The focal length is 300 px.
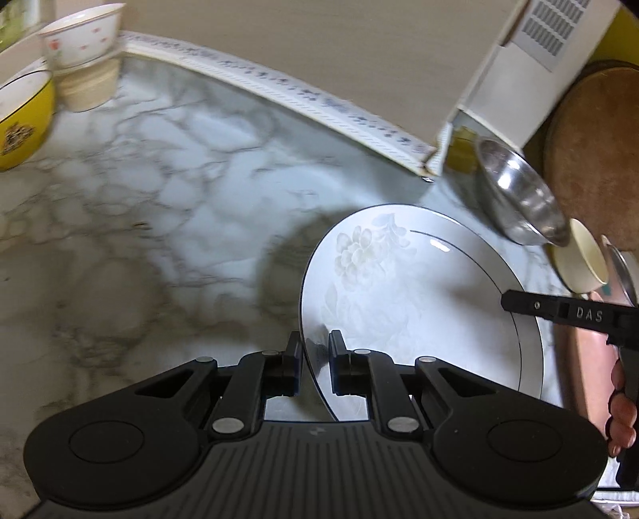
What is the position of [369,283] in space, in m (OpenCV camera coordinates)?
(0.038, 0.011, 0.209)

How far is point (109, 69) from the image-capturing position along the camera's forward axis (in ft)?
0.762

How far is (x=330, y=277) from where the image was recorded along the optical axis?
19.0 cm

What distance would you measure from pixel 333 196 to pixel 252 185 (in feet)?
0.246

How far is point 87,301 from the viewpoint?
0.542 feet

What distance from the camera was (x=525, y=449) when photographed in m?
0.043

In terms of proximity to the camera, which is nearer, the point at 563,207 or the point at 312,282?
the point at 312,282

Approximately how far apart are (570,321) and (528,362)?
0.187 ft

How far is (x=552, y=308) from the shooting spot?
0.161 meters

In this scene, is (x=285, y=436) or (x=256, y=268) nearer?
(x=285, y=436)

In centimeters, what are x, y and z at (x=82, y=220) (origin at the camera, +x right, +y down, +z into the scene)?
(-19.6, -4.0, 19.1)

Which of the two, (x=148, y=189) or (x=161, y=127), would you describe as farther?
(x=161, y=127)

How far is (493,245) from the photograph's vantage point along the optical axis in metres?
0.313

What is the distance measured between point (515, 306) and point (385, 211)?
0.429 ft

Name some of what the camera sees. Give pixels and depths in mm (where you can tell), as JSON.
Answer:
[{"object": "floral plate", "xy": [403, 304], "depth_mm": 215}, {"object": "marble countertop", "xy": [160, 223], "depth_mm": 211}, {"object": "rough wooden board", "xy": [595, 147]}]

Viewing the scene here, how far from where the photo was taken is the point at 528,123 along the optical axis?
0.332 m

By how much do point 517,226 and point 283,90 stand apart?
11.43 inches

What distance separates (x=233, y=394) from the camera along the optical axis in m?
0.073
